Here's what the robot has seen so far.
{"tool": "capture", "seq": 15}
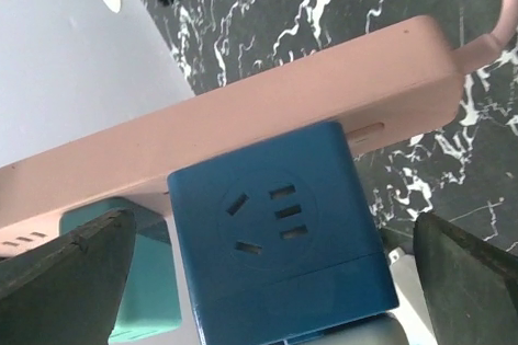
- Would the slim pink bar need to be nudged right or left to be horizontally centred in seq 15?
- left
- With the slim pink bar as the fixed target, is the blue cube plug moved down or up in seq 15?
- up
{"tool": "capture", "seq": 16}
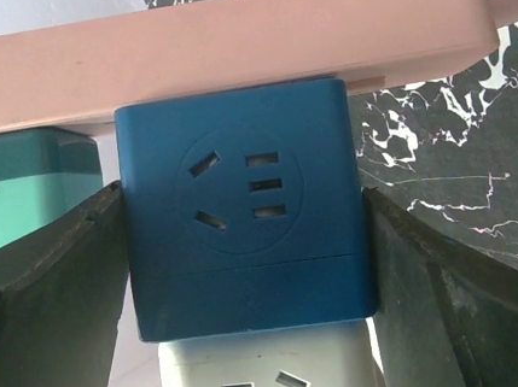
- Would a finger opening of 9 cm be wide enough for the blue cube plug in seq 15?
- yep
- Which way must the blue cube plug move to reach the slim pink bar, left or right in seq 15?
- right
